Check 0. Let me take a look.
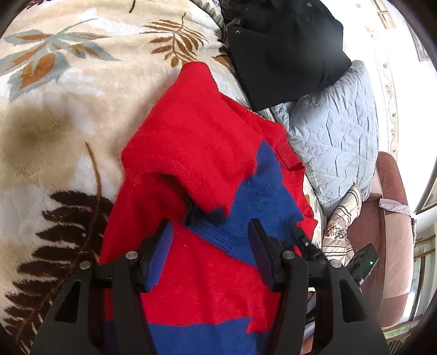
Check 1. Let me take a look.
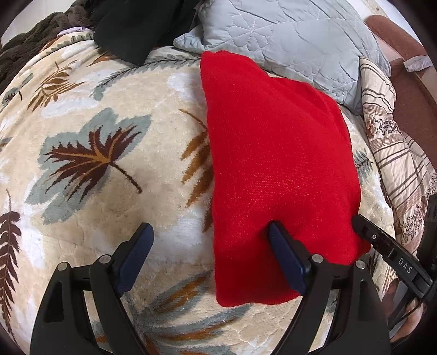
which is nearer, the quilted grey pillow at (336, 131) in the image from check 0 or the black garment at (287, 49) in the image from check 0 The black garment sits closer.
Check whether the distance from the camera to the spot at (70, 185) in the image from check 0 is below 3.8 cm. No.
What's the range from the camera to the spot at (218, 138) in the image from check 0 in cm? Its depth is about 13.7 cm.
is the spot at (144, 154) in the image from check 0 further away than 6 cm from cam Yes.
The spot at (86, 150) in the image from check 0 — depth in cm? Maybe 9.5 cm.
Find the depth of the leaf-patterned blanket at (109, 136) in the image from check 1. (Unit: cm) 15.3 cm or so.
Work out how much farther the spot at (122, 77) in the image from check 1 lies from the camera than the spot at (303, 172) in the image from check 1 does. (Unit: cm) It's 8.4 cm deeper.
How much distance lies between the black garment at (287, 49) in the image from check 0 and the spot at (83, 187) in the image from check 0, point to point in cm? About 36.2 cm apart.
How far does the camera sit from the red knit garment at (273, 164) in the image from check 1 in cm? Depth: 11.2 cm.
